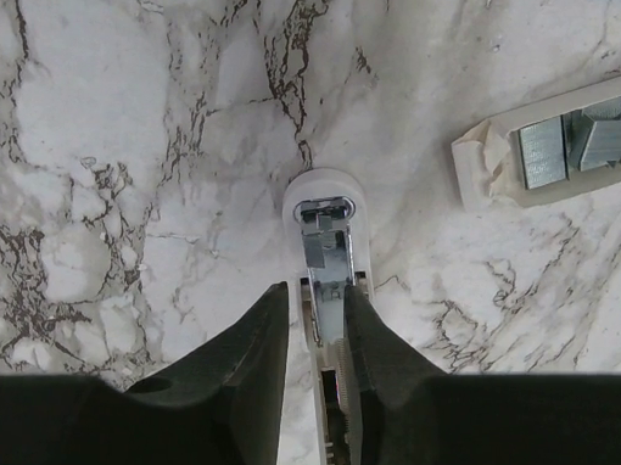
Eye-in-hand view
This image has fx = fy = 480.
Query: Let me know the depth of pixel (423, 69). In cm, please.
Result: 13.5 centimeters
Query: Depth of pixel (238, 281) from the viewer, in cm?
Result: 18.3 centimeters
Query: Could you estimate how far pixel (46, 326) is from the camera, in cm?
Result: 19.5 centimeters
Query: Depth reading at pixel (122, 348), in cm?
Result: 20.4 centimeters
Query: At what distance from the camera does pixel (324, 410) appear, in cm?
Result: 15.6 centimeters
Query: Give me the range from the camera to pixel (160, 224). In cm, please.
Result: 16.6 centimeters
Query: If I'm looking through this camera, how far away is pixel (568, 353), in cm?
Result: 21.7 centimeters
